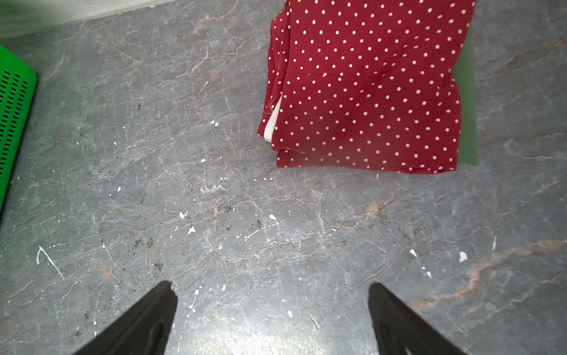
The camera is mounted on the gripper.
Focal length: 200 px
Does the green skirt at (467, 129) lie within pixel columns 0 to width / 2? no
In a pixel editor, which arrow, right or left, would you hold to drag a marker placed on the green skirt at (467, 129) over to the folded red skirt at (368, 92)? left
If I draw an arrow from the folded red skirt at (368, 92) to the gripper, does it point left or right? left
